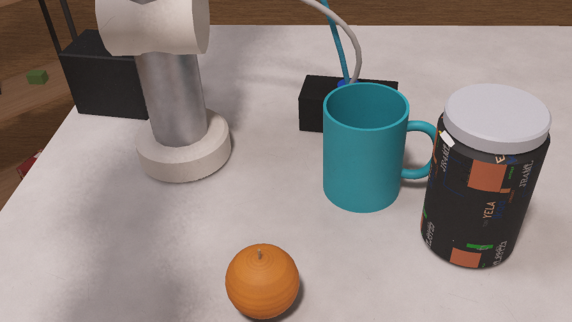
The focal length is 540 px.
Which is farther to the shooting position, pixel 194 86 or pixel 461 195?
pixel 194 86

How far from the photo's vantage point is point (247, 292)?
0.415 m

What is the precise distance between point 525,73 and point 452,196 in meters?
0.372

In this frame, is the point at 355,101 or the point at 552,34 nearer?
the point at 355,101

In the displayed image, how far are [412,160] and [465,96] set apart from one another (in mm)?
173

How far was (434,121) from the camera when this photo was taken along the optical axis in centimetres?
64.9

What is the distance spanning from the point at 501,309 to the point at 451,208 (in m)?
0.094

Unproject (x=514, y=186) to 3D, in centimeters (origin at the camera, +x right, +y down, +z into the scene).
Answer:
(17.5, 1.9, 41.1)

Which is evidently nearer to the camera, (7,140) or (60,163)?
(60,163)

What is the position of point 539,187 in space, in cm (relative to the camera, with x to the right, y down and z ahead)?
(26.1, 2.7, 55.4)

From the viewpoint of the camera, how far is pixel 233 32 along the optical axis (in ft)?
2.799

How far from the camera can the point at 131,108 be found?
0.668 meters

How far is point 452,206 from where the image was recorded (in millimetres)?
441

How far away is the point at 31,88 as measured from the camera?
65.70 inches

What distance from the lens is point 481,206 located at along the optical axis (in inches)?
16.76

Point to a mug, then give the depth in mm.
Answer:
[364,153], 487 mm

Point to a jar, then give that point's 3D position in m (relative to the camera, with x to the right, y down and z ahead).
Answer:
(483,172), at (0.149, 0.009, 0.405)

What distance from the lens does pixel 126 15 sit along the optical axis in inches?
18.60

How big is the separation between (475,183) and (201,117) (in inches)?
11.46
